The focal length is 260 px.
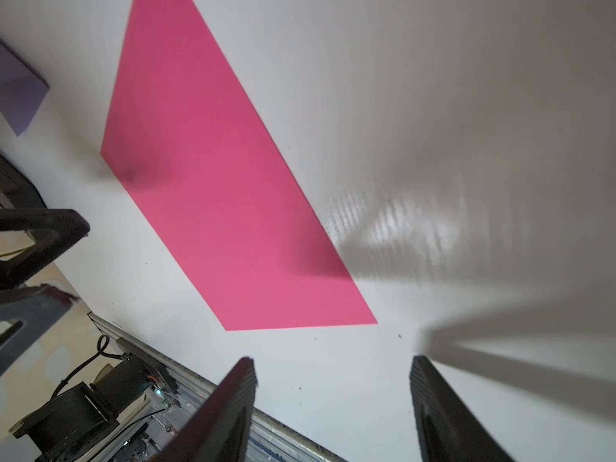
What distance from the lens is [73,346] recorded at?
2.313 ft

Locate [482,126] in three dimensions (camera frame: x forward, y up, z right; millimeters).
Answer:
(55, 22, 40)

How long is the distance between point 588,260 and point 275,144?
0.296 ft

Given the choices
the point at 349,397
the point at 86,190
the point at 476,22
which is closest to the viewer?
the point at 476,22

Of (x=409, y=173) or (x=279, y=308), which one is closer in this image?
(x=409, y=173)

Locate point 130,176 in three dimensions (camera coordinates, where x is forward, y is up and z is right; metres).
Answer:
(0.161, 0.030, -0.104)

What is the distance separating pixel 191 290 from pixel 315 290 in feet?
0.396

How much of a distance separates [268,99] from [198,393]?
0.404 meters

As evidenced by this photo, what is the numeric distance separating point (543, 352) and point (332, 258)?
0.232ft

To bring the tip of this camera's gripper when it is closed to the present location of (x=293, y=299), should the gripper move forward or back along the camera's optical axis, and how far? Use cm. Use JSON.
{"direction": "forward", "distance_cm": 3.3}

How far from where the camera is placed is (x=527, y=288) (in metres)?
0.066

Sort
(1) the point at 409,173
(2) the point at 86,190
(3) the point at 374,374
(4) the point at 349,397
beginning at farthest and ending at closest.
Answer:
(2) the point at 86,190 → (4) the point at 349,397 → (3) the point at 374,374 → (1) the point at 409,173

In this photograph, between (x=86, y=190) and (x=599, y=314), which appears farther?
(x=86, y=190)

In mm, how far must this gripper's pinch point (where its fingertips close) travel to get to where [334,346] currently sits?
34

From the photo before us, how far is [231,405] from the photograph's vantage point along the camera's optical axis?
8.2 cm

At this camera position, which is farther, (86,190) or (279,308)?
(86,190)

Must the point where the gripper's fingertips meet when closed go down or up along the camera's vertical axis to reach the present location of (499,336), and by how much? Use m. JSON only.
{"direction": "up", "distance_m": 0.018}

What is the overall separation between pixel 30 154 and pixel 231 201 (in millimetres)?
249

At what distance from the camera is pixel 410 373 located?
102mm

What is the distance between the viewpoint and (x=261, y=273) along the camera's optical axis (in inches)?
5.21

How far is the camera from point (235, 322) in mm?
180

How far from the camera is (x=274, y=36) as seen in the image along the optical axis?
0.072 meters

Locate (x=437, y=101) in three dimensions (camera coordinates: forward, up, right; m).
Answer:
(0.058, 0.028, 0.030)

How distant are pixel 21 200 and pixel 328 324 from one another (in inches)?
16.10

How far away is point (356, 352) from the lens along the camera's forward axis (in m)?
0.121

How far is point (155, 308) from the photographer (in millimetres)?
278

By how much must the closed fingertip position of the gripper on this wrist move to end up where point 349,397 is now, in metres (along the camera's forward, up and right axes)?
(0.049, -0.038, 0.015)
